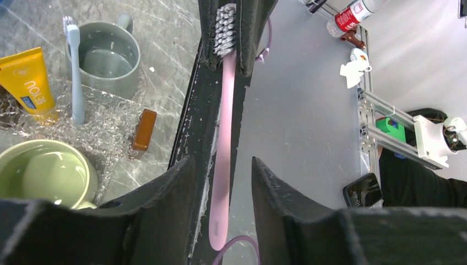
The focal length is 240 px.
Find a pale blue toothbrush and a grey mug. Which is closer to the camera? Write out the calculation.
Pale blue toothbrush: pixel (70, 27), depth ≈ 21.1 cm
Grey mug: pixel (109, 52), depth ≈ 40.0 cm
Depths: 21.1 < 40.0
Answer: pale blue toothbrush
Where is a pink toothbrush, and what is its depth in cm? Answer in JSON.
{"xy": [224, 43], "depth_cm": 10.6}
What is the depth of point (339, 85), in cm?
70.4
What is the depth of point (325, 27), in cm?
75.0
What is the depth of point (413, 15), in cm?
92.7
